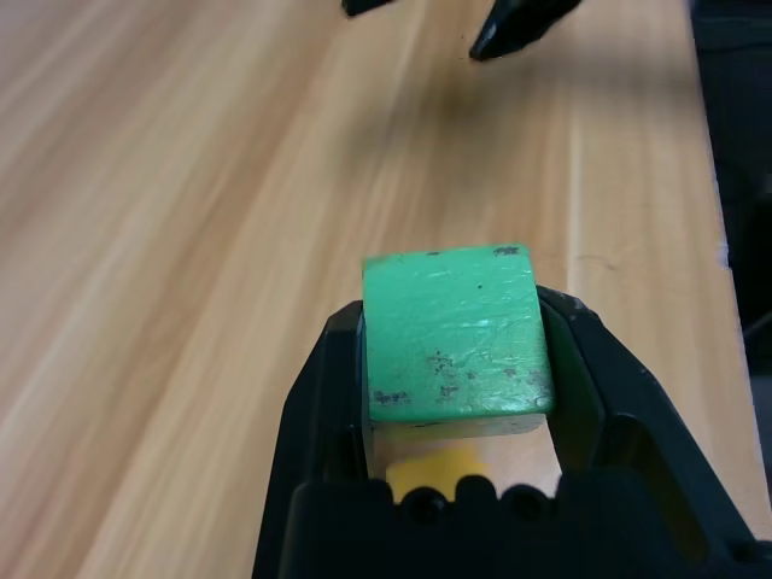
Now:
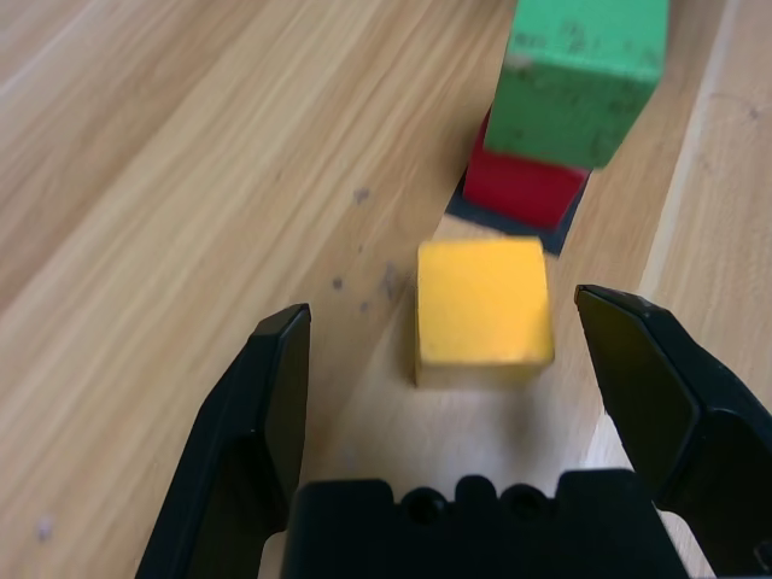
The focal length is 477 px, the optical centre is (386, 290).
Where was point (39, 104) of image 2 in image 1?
[63, 386]
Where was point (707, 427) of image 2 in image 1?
on the gripper
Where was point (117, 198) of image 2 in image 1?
[143, 456]
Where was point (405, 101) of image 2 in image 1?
hidden
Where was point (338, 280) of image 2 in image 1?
hidden
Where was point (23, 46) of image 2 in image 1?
[42, 338]
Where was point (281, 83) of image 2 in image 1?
[252, 325]
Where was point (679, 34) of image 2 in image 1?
[543, 212]
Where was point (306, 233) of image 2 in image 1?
hidden
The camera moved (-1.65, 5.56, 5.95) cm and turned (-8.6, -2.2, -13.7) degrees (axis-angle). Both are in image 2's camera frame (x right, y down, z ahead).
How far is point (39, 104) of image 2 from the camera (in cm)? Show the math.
Same point in image 1: (63, 386)
Lens distortion: small
Without the rotation = (63, 386) rotated by (8.6, 2.2, 13.7) degrees = (86, 238)
Disparity in y = 238 − 104 = 134 px
Pixels from centre = 238 − 290 = -52 px
Depth = (focal length × move down − pixels from centre × move ahead) / disparity = (477 × 5.56 − (-52) × 5.95) / 134 = (2652.12 − (-309.4)) / 134 = 2961.52 / 134 = 22.1 cm
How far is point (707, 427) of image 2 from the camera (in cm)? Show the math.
Same point in image 1: it moves with the camera, so can't triangulate
Depth ≈ 7.4 cm
